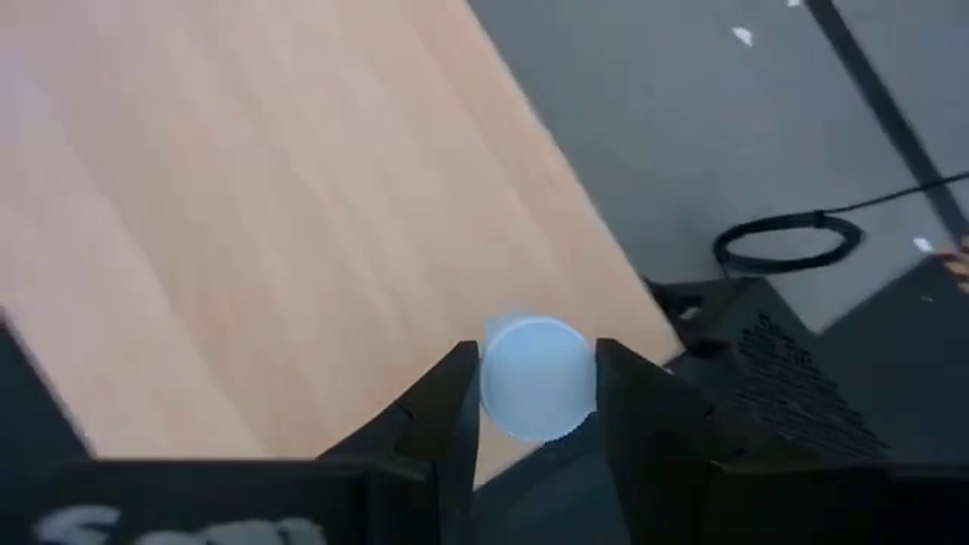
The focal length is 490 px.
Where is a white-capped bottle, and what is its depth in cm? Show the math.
Location: (538, 376)
Opposite edges: (538, 315), (538, 442)
Size in pixels = 442 − 315 = 127 px
True size ≈ 2.6 cm
Distance from the camera = focal length × true size ÷ size in pixels = 490 × 2.6 ÷ 127 = 10.0 cm
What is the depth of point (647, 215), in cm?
115.4
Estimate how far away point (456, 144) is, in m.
0.179
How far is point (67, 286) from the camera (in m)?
0.167
